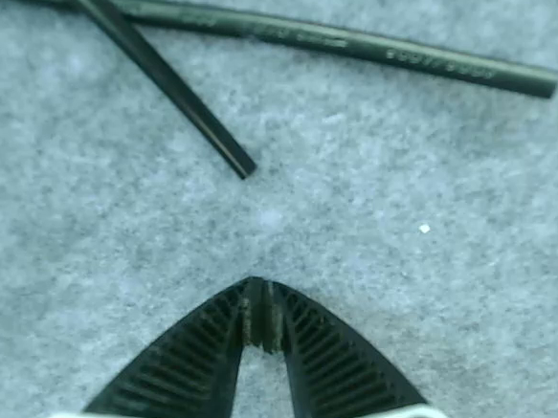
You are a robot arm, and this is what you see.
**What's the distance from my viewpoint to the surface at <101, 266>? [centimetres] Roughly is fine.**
Around 12 cm

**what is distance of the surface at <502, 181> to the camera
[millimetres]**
Around 95 mm

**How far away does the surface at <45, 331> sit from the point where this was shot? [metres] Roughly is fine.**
Around 0.13 m

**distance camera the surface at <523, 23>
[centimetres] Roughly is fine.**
Around 8 cm

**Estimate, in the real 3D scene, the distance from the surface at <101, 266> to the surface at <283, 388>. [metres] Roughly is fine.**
Around 0.06 m

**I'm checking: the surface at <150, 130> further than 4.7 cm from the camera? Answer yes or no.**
Yes

